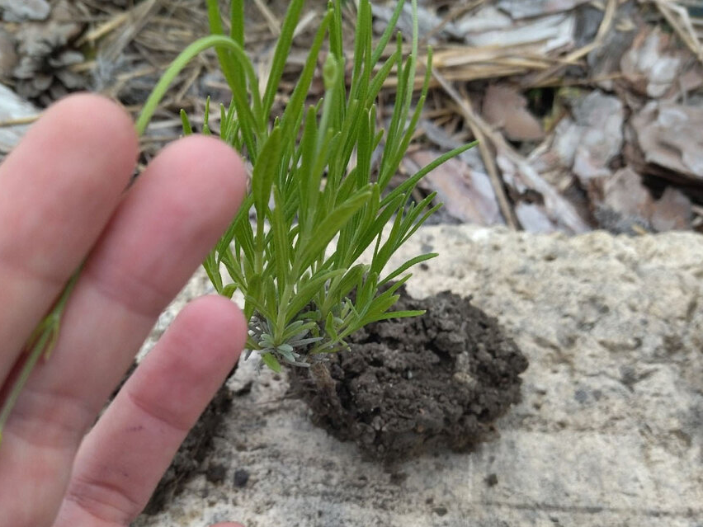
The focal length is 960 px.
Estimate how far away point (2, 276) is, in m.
0.192
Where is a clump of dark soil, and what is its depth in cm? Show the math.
Position in the image: (417, 380)
Edges: (310, 407), (522, 354)
Span in the image = √((522 - 310)² + (407 - 354)²) = 219 px
True span ≈ 6.2 cm
Distance from the camera = focal length × true span / span in the image = 960 × 6.2 / 219 = 27.2 cm
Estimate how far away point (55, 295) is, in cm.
19.8
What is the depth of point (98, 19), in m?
0.445
